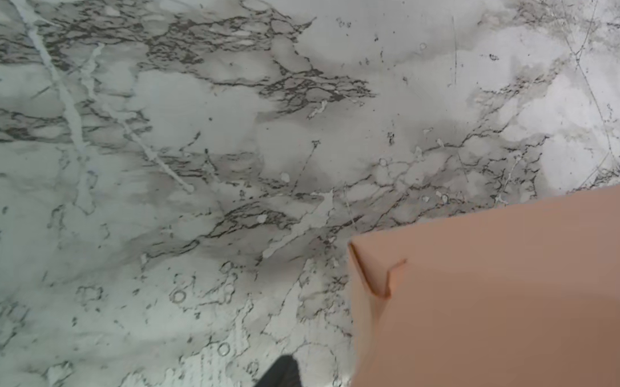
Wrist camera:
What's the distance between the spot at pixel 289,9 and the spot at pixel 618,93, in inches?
Best guess: 11.9 in.
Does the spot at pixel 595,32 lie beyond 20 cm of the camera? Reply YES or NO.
YES
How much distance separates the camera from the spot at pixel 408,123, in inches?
It's 9.4 in away.
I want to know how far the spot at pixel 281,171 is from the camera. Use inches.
8.5 in.
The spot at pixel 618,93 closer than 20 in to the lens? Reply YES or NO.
YES
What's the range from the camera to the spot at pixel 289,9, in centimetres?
Depth: 23.5 cm.
